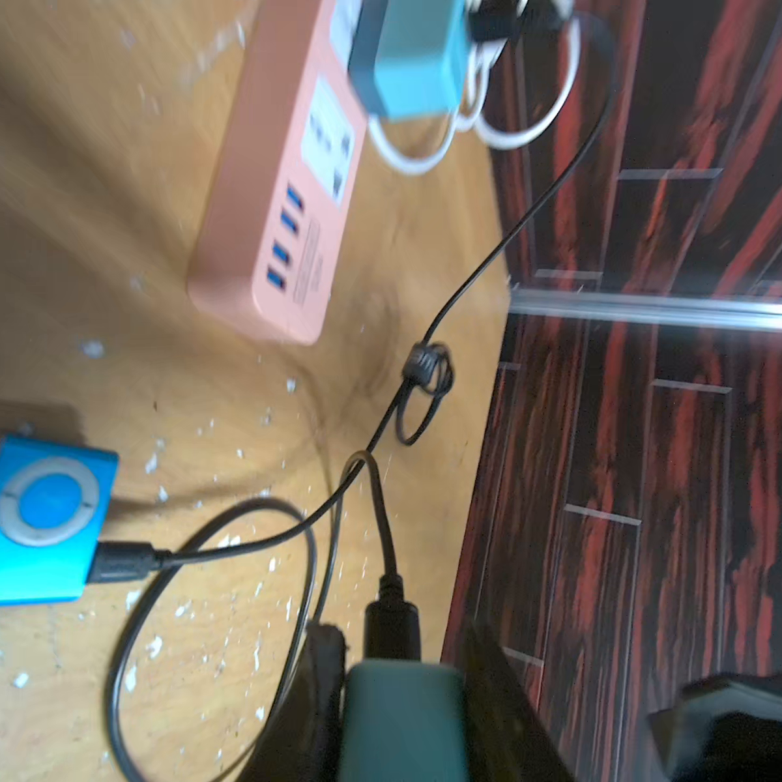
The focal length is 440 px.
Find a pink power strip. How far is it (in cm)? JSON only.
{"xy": [270, 240], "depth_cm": 16.1}
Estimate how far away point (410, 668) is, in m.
0.08
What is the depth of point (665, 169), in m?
0.53
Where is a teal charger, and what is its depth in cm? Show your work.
Pixel: (408, 55)
Endpoints: (349, 60), (467, 60)
Size in the image = 467 - 349 = 118 px
Physical size ≈ 5.1 cm
Distance = focal length · physical size / size in the image = 440 · 5.1 / 118 = 19.0 cm
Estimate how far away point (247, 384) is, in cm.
20.2
